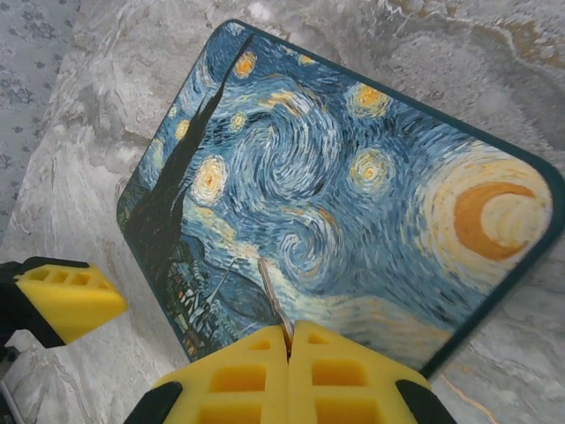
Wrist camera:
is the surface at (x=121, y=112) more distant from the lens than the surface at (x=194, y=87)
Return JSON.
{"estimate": true}
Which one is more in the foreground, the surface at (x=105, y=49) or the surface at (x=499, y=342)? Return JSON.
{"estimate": "surface at (x=499, y=342)"}
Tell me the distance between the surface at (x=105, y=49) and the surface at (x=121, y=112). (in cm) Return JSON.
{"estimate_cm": 13.6}
